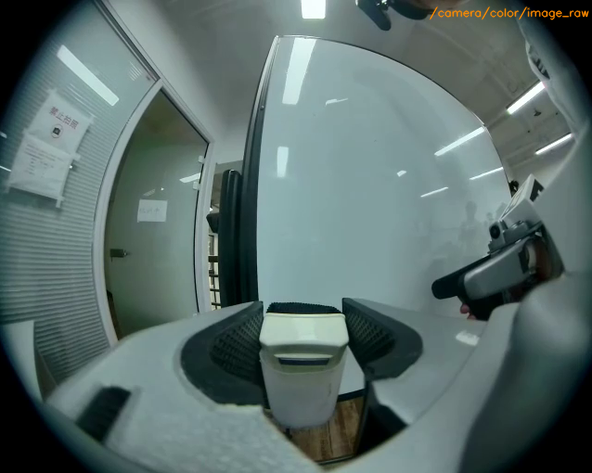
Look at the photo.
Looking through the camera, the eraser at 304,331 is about 2.5 inches away.
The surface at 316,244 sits 6.0 inches from the camera.
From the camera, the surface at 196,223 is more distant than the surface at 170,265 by 11.8 inches.
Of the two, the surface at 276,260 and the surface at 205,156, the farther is the surface at 205,156.
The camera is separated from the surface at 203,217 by 50.5 inches.
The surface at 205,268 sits 50.8 inches from the camera.
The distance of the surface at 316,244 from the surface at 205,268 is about 59.9 inches.
